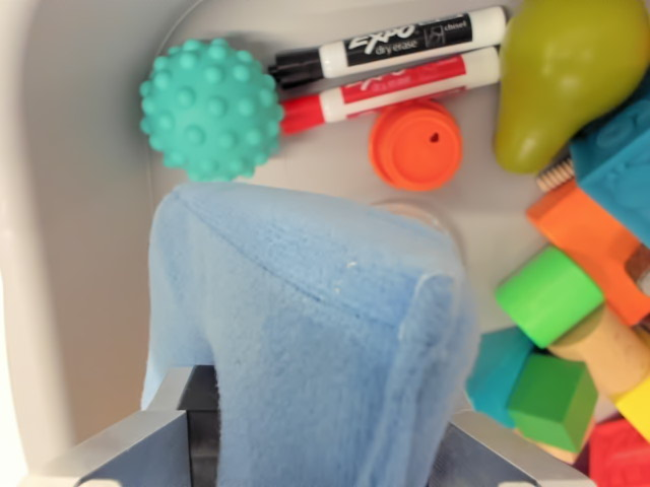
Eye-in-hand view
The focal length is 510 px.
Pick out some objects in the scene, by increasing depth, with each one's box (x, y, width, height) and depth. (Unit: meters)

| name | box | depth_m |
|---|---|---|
| green toy pear | [495, 0, 155, 173] | 0.226 |
| teal spiky ball | [140, 39, 143, 143] | 0.228 |
| blue toy block | [571, 75, 79, 172] | 0.228 |
| orange plastic cap | [369, 101, 93, 90] | 0.262 |
| red dry erase marker | [281, 48, 219, 87] | 0.265 |
| orange arch block | [527, 181, 123, 145] | 0.286 |
| green cube block | [496, 247, 108, 101] | 0.288 |
| green cube block | [508, 354, 90, 99] | 0.289 |
| blue toy block | [466, 327, 68, 101] | 0.305 |
| red toy block | [589, 419, 61, 68] | 0.324 |

